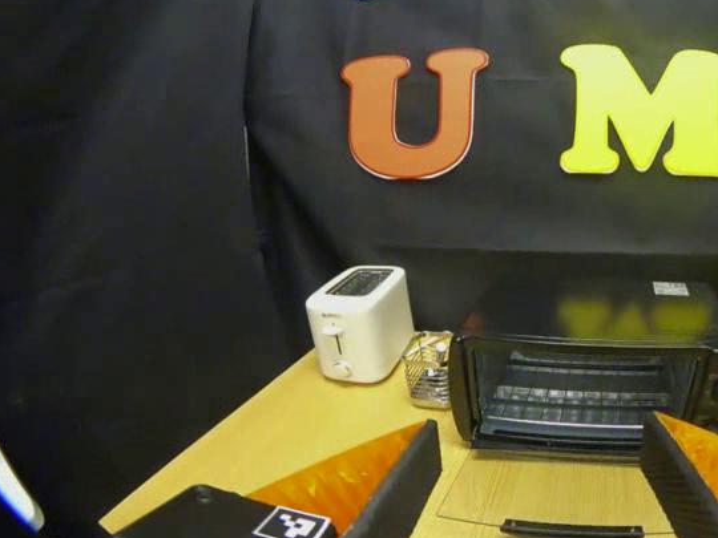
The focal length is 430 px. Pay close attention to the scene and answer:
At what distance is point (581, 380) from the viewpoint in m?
0.504

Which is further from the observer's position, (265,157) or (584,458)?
(265,157)

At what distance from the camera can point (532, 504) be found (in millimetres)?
370

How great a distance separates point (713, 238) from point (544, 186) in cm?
34.4

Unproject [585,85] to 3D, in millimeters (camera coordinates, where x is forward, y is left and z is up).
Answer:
(630, -386, 392)

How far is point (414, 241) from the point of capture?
0.849 metres

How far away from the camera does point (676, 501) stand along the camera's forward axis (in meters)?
0.080

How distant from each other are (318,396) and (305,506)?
1.915ft

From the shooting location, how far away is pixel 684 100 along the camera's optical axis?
545mm

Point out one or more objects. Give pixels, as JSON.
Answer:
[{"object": "small wire basket", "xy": [427, 365]}]

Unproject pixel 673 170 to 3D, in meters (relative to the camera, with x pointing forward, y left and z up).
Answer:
(0.589, -0.550, 0.207)

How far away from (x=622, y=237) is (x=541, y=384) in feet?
1.192

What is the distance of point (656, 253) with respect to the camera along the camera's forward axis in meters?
0.622

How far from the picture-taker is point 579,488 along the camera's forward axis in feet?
1.216

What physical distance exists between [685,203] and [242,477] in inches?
34.43

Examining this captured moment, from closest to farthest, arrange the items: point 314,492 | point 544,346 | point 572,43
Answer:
1. point 314,492
2. point 544,346
3. point 572,43

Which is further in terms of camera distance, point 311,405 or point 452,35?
point 452,35

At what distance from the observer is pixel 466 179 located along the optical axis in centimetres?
77.6
